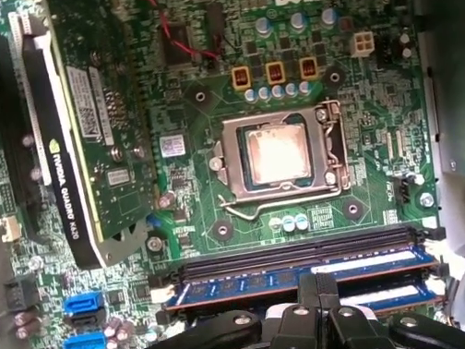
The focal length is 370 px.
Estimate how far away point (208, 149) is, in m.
0.202
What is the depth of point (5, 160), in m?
0.196
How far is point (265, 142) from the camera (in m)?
0.198
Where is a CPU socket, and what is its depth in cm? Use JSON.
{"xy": [275, 156], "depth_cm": 19.9}
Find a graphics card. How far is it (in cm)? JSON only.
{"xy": [59, 134], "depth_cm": 12.9}
